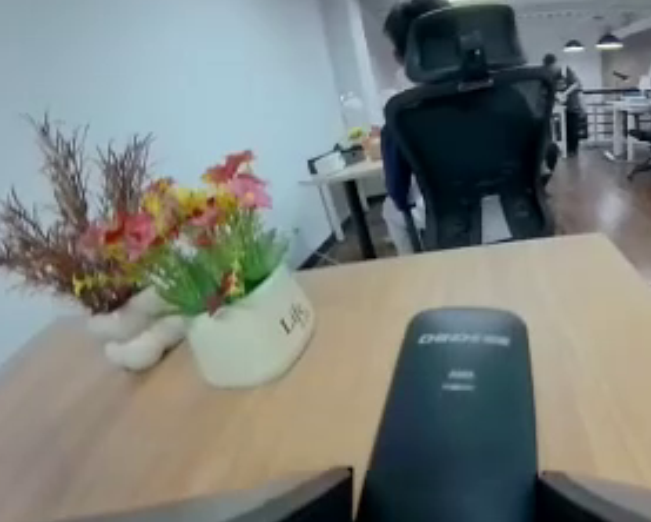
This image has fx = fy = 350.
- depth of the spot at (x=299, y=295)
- 37.4 cm
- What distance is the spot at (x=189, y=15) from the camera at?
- 186.6 cm
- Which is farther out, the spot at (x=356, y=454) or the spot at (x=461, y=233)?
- The spot at (x=461, y=233)
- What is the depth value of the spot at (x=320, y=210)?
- 320.0 cm
